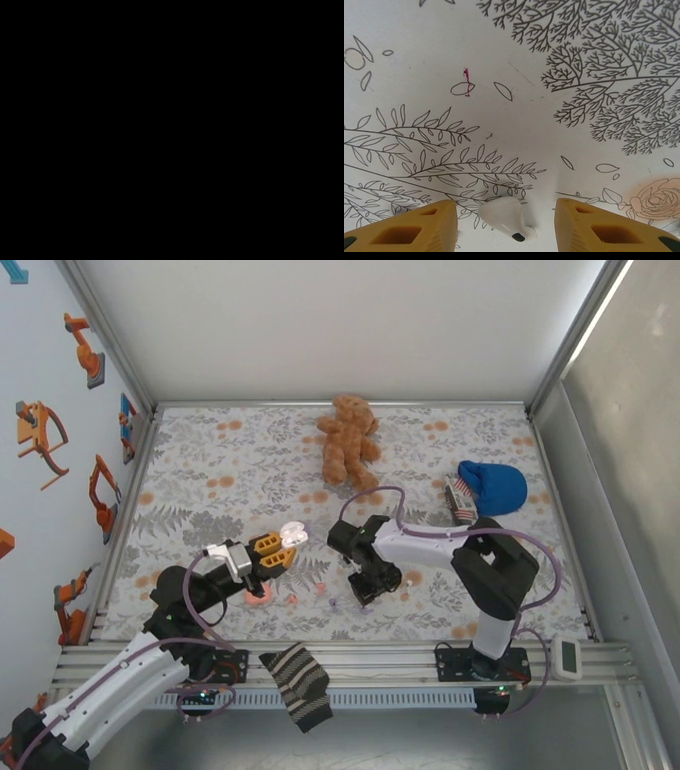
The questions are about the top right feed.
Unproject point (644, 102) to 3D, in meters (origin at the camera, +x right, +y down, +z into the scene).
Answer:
(0.041, -0.007, 0.074)

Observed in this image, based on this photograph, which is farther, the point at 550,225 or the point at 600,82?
the point at 550,225

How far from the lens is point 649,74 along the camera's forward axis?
69 mm

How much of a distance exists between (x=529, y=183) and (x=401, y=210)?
56mm

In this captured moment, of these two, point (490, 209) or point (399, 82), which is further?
point (490, 209)

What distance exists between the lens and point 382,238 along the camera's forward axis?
67 mm

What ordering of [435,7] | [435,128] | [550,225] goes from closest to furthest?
1. [435,7]
2. [435,128]
3. [550,225]

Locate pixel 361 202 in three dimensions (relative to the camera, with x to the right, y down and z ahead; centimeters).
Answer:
(-6.3, 3.2, 9.7)

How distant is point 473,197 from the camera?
97 millimetres

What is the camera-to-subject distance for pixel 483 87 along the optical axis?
7.0 cm

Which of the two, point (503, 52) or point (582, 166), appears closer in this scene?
point (503, 52)

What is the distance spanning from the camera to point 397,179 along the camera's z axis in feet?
0.297

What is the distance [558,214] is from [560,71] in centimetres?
5.3

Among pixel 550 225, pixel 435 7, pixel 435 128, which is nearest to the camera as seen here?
pixel 435 7

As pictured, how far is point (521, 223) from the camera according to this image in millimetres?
90

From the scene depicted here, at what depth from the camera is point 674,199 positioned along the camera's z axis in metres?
0.101

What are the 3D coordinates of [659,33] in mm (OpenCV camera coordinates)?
(39, -24, 63)

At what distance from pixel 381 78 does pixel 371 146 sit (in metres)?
0.028

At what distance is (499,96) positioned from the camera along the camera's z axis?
0.072 metres

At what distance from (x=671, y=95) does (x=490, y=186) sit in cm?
6.9

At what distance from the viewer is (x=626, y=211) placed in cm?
10.4

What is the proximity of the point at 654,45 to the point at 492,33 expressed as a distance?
0.043m

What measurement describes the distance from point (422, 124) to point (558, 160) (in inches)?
1.91
